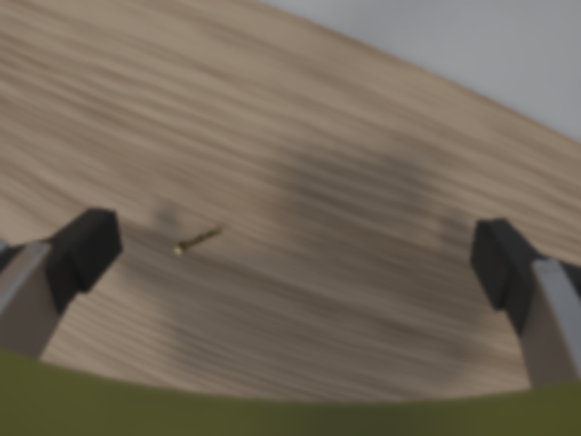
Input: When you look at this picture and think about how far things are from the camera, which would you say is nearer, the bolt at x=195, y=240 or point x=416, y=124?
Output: point x=416, y=124
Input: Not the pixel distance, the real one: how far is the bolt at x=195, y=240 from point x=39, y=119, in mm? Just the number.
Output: 83
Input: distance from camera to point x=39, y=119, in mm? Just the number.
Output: 165
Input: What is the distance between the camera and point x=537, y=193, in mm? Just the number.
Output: 157
